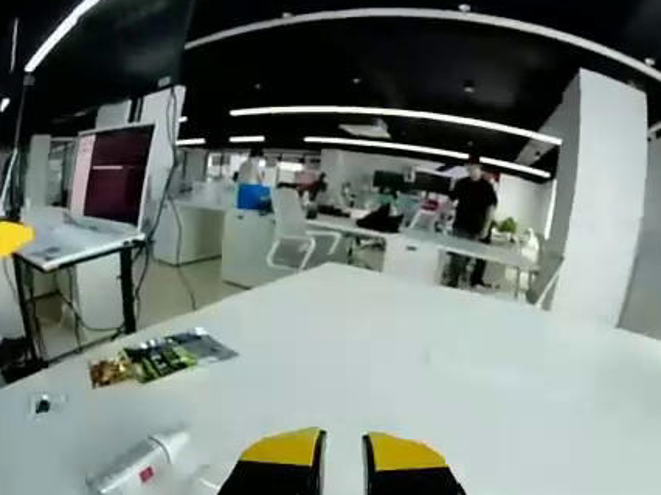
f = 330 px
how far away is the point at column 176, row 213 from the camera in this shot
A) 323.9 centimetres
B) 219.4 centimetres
A) 323.9 centimetres
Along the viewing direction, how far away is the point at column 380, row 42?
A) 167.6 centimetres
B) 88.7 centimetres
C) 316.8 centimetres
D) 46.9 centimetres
C) 316.8 centimetres
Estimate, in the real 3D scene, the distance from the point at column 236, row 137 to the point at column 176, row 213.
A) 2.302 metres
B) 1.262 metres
A) 2.302 metres
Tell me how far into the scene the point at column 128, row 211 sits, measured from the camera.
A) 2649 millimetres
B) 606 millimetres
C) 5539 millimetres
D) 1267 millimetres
B) 606 millimetres
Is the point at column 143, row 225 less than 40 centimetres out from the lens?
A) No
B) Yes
A) No
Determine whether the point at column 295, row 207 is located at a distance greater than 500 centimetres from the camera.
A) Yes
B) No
B) No
